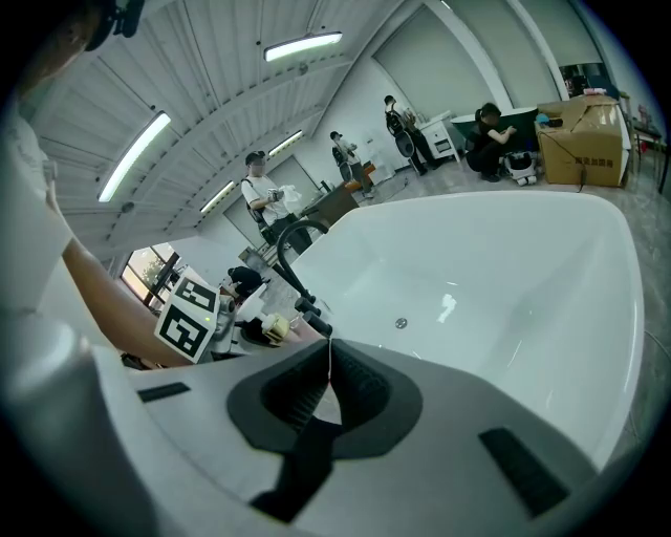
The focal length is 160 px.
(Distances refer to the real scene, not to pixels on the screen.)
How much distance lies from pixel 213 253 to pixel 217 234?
62.4 cm

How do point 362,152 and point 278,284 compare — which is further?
point 362,152

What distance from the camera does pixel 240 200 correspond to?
170.95 inches

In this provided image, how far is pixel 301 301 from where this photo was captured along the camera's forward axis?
1.620ft

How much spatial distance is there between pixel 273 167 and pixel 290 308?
456.4 centimetres

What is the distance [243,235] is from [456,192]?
210.07 inches

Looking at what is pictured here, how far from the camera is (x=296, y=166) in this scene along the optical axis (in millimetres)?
4556

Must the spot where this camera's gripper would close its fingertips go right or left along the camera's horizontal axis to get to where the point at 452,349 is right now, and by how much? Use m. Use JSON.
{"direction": "right", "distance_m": 0.504}

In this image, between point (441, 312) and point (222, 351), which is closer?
point (222, 351)

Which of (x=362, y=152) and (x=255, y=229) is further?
(x=255, y=229)

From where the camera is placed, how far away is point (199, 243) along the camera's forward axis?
13.748ft

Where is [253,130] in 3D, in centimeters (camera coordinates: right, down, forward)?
(-186.7, -304.2, 273.1)

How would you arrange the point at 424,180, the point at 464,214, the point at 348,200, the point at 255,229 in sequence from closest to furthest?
the point at 464,214
the point at 348,200
the point at 424,180
the point at 255,229

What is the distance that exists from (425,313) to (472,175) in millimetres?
2059

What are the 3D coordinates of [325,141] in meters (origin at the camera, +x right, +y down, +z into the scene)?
(-0.334, -4.237, 4.654)

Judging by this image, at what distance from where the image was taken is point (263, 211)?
1.80m

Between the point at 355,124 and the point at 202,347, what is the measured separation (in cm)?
503.3

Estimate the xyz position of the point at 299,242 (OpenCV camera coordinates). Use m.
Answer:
(-0.491, -0.291, 2.125)

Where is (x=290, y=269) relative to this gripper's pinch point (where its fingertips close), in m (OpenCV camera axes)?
(-0.149, -0.036, 0.440)

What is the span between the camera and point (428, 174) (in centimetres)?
242.4

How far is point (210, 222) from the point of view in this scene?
13.771 feet

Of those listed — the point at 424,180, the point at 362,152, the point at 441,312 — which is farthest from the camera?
the point at 362,152

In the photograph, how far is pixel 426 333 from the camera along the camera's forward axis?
0.67 metres

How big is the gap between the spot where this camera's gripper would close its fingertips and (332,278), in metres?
1.14

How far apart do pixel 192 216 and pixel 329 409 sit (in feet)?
17.70

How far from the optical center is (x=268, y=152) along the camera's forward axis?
3733 mm

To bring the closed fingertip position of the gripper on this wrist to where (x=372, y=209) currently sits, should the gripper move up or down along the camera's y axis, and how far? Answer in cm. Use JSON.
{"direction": "up", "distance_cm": 41.0}
